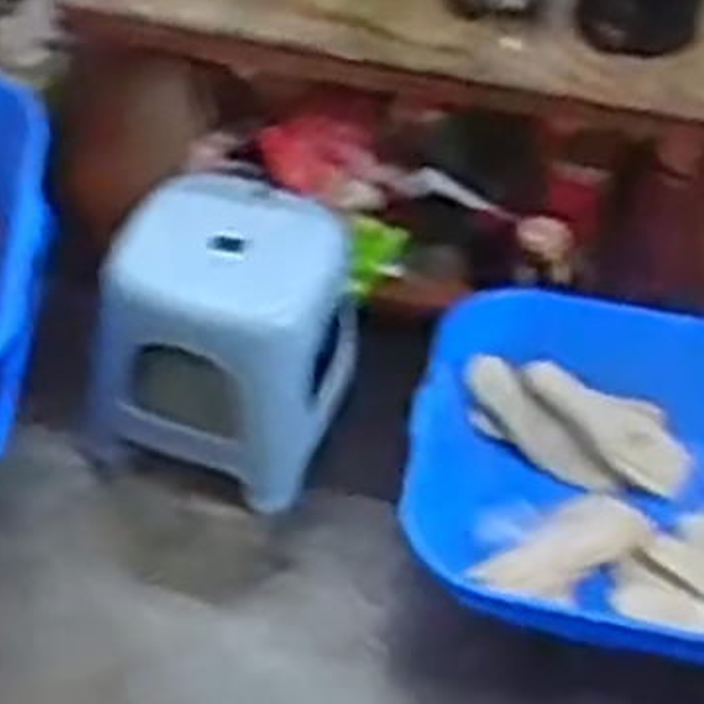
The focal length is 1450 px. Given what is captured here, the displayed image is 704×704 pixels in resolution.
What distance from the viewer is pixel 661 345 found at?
2000 millimetres

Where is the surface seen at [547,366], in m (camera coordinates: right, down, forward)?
(0.266, 0.023, 2.027)

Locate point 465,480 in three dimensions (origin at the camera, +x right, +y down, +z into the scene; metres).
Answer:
(0.146, 0.169, 1.900)

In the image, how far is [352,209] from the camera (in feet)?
7.206

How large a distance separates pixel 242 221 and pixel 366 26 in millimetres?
334

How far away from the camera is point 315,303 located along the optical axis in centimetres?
188.8

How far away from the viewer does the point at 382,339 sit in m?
2.366

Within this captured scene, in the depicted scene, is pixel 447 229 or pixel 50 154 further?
pixel 447 229

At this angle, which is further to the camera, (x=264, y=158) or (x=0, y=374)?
(x=264, y=158)

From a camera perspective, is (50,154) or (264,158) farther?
(264,158)

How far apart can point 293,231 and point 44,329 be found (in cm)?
41.8

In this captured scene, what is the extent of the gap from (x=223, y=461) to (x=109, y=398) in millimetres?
177

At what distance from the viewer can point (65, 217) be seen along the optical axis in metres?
2.034

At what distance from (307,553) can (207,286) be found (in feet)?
1.247

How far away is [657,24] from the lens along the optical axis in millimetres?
1826

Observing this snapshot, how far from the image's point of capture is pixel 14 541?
1803mm

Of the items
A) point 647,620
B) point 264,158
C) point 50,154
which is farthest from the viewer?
point 264,158

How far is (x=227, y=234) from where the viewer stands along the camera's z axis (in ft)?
6.022

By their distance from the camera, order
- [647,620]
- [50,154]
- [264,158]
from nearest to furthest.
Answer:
[647,620]
[50,154]
[264,158]

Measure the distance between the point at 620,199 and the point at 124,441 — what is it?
0.840 m

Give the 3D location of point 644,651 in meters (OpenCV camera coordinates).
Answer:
(0.353, 0.364, 1.764)

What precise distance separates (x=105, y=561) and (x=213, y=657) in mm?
198

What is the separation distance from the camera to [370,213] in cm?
218.1
